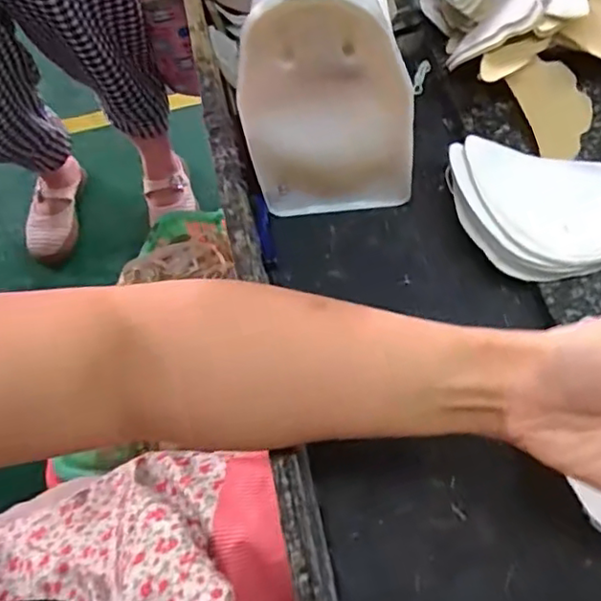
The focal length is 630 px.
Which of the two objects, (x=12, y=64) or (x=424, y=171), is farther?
(x=12, y=64)

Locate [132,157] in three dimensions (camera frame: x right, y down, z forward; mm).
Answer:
(-386, -337, 1458)

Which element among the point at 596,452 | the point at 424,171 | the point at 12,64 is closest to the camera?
the point at 596,452

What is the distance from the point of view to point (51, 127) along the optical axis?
1109 millimetres

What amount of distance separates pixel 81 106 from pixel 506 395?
1559mm

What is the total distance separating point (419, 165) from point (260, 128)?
0.145 m

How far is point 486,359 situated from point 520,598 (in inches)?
7.21

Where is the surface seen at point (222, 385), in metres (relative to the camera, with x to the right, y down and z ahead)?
(-0.036, 0.038, 0.311)

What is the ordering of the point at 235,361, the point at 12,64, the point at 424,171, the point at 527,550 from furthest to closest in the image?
the point at 12,64, the point at 424,171, the point at 527,550, the point at 235,361

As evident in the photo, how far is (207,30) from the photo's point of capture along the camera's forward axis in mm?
475

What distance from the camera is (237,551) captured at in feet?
1.466

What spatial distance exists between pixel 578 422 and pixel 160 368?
7.52 inches

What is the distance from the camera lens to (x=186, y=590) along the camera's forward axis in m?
0.405

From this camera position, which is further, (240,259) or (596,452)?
(240,259)

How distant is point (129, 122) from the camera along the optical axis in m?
1.137

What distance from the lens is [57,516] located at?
0.548 m

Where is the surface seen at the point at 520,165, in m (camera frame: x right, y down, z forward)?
(0.161, -0.099, 0.437)

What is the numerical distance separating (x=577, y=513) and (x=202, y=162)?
54.22 inches

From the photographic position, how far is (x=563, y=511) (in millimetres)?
389

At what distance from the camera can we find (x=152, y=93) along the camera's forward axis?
104.9cm

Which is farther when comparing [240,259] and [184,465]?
[184,465]

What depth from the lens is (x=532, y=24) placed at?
45.3 centimetres

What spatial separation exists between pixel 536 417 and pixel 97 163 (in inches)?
53.97
